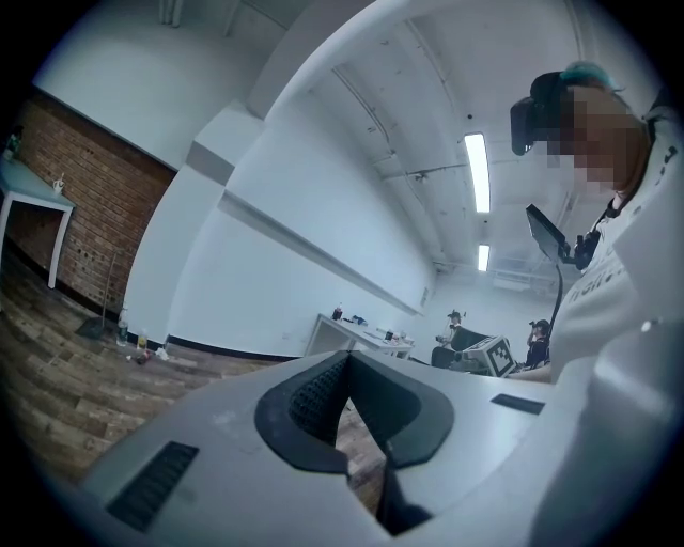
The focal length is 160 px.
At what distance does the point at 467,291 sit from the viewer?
4212 millimetres

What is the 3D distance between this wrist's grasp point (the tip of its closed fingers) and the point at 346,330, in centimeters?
174.9

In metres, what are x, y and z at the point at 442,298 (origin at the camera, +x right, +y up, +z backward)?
(3.086, -0.816, -4.618)

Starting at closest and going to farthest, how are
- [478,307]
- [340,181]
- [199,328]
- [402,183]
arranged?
[199,328] → [340,181] → [402,183] → [478,307]

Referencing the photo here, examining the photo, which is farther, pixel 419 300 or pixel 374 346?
pixel 419 300

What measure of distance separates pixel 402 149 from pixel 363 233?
141.2cm

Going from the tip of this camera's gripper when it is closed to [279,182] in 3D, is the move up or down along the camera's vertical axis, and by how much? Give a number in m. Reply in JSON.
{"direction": "up", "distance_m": 0.950}

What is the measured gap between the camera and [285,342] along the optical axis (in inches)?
72.51

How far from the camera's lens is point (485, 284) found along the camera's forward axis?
12.886ft

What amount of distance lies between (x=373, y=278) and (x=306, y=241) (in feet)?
4.344

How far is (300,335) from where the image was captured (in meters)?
1.986

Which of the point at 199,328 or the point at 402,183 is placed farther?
the point at 402,183

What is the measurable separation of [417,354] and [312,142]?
18.267 ft

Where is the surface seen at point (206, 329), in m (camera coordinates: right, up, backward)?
(-1.333, -0.550, -1.233)

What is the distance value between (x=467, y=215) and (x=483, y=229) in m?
0.548

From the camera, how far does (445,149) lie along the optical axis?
5.506ft

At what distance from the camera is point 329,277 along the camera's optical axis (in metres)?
2.174

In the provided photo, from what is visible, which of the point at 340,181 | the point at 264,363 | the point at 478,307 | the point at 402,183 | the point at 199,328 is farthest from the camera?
the point at 478,307

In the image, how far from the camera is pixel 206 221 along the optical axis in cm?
110.0

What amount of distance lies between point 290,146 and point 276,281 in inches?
57.30

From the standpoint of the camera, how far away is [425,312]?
4692 millimetres

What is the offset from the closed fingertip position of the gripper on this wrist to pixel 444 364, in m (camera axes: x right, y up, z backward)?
(0.580, -0.495, -0.687)

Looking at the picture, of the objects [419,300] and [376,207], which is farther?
[419,300]

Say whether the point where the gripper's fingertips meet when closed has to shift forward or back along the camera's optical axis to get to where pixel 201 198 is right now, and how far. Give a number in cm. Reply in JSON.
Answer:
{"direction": "forward", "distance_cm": 84.4}

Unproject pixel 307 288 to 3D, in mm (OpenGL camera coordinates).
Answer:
(-468, -202, -1969)

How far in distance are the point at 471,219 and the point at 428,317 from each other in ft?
10.527

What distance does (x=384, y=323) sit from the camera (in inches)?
129.50
